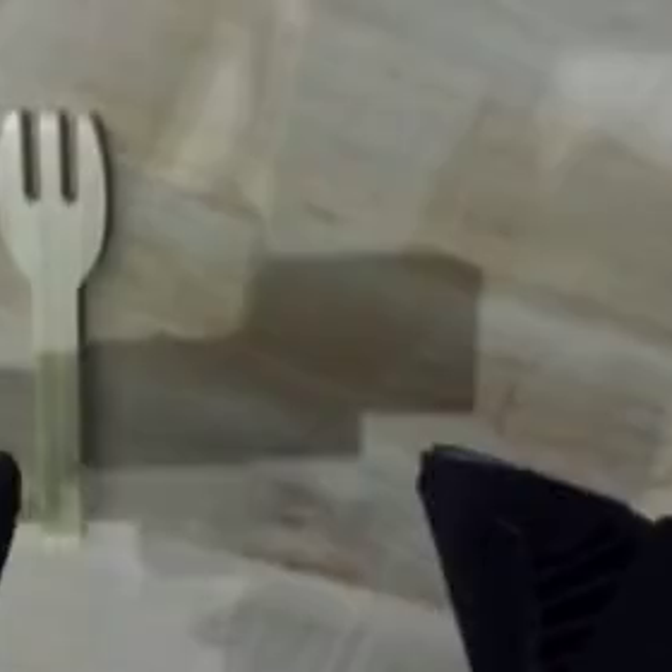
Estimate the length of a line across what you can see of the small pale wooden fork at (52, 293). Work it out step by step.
Physical size ≈ 11.2 cm
Opposite edges: (52, 111), (52, 536)
Size in pixels = 536 − 111 = 425 px
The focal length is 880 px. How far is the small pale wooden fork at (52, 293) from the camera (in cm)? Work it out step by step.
Depth = focal length × physical size ÷ size in pixels = 880 × 11.2 ÷ 425 = 23.2 cm
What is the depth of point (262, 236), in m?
0.213
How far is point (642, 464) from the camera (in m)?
0.242
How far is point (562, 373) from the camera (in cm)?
23.0
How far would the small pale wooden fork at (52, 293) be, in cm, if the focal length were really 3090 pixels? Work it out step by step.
Depth = focal length × physical size ÷ size in pixels = 3090 × 11.2 ÷ 425 = 81.4 cm
